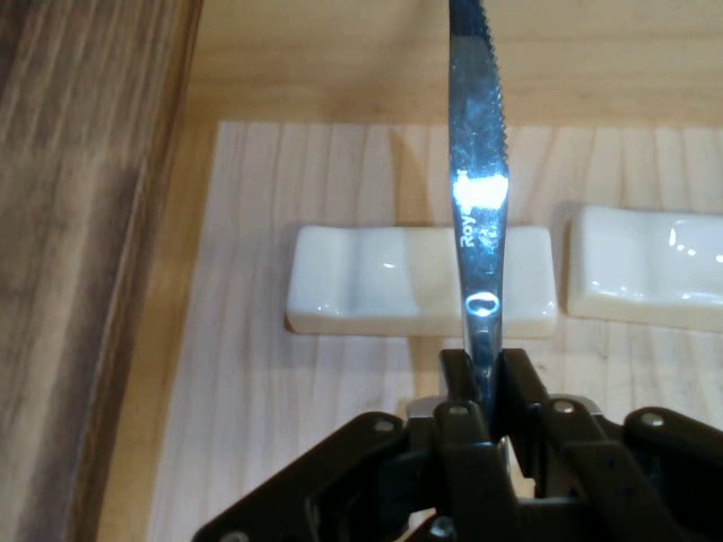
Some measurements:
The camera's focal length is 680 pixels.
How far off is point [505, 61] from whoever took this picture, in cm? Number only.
27.8
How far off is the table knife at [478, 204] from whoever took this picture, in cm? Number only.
17.1
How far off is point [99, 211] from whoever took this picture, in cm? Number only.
19.1
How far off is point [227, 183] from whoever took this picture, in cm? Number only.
32.0
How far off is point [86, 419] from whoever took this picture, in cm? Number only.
16.9
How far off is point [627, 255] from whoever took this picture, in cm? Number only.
27.0
